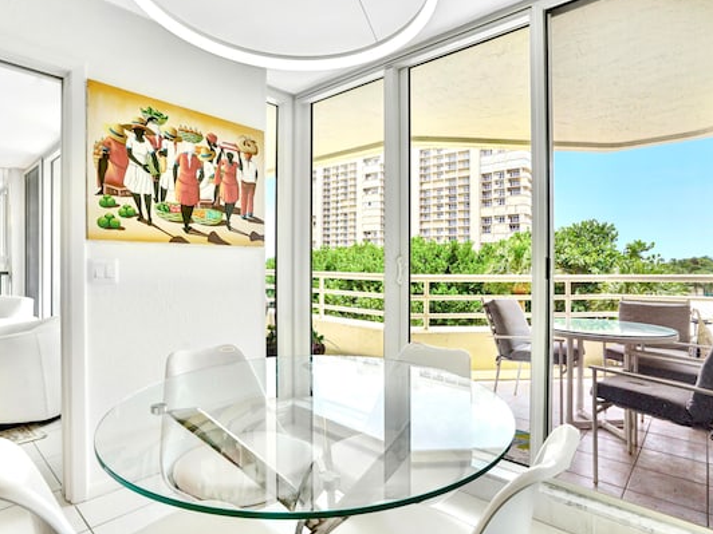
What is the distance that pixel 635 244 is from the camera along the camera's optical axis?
1877 mm

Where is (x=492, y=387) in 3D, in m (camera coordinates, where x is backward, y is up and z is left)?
(-2.48, -0.69, -0.78)

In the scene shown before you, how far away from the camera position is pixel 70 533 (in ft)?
2.85

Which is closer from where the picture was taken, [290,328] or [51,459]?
[51,459]

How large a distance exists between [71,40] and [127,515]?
2.27 meters

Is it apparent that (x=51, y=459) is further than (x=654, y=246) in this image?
Yes

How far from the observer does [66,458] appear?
7.05 ft

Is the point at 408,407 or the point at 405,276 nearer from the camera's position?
the point at 408,407

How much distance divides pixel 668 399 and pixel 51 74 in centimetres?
315

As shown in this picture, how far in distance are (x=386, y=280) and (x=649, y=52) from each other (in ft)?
5.73

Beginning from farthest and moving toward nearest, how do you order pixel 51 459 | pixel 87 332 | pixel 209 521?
pixel 51 459 > pixel 87 332 > pixel 209 521

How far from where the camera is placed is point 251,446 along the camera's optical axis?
4.64ft

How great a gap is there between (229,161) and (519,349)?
2.03 m

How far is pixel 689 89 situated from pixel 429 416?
5.55 ft

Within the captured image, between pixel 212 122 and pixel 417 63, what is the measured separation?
132cm

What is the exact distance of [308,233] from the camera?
337cm

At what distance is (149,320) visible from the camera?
93.8 inches

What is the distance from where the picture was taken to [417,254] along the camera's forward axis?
2.72m

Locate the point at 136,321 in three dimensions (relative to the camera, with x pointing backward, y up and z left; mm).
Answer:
(-2332, -294, 1178)

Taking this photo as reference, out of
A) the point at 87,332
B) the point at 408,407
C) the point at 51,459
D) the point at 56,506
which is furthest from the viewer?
the point at 51,459

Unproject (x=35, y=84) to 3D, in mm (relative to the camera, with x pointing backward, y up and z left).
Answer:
(-2782, 1161, 2044)

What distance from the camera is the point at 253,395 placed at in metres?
1.86

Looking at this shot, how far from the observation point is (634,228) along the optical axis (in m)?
1.87
